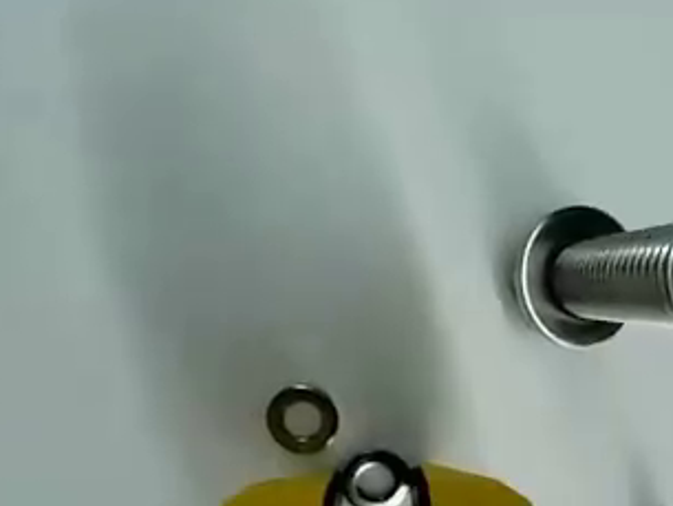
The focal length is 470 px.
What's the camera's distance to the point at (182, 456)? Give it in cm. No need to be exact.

The point at (182, 456) lies at roughly 12 centimeters from the camera.

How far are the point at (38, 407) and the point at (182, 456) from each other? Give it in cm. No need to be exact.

In the real scene, the point at (38, 407) and the point at (182, 456) are separated by 5 centimeters, point to point.

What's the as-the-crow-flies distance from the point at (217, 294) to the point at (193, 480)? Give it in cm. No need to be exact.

Straight-line distance, the point at (217, 294) to the point at (193, 480): 6 centimeters.

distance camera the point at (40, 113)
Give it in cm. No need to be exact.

Relative to the camera, the point at (40, 113) sits at a depth of 13 centimeters.

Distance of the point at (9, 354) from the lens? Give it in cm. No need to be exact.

The point at (9, 354) appears at a camera distance of 12 centimeters.

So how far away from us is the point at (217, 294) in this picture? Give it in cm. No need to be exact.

Looking through the camera, the point at (217, 294) is about 12 centimeters away.

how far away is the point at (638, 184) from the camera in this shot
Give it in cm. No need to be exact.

The distance from the camera to the point at (638, 184) is 12 centimeters.

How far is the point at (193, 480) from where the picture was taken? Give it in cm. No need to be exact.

From the viewpoint of this photo, the point at (193, 480) is 12 centimeters away.

